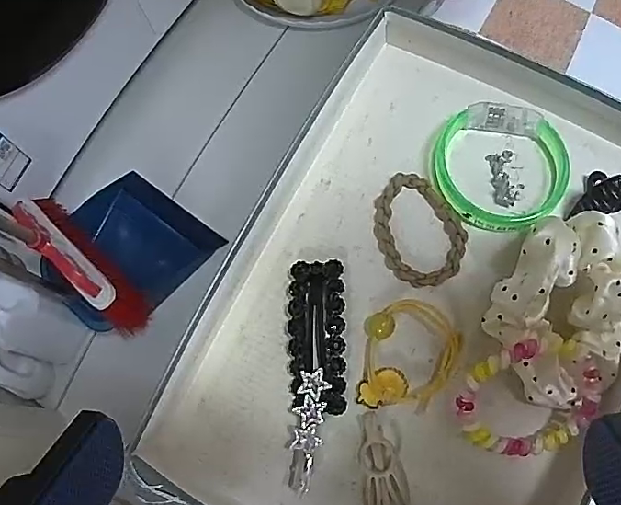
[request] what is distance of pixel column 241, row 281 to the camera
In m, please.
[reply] 0.305 meters
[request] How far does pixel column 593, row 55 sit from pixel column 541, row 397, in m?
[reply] 0.230 meters
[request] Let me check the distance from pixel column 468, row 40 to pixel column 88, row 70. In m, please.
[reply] 0.775 meters
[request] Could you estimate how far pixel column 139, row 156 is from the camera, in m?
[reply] 1.001 meters
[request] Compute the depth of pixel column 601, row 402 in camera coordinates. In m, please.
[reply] 0.255 meters
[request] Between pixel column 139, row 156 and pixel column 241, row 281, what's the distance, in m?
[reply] 0.773 meters
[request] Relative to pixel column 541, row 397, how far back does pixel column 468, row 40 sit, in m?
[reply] 0.045 meters
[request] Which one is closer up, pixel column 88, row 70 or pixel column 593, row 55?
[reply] pixel column 593, row 55
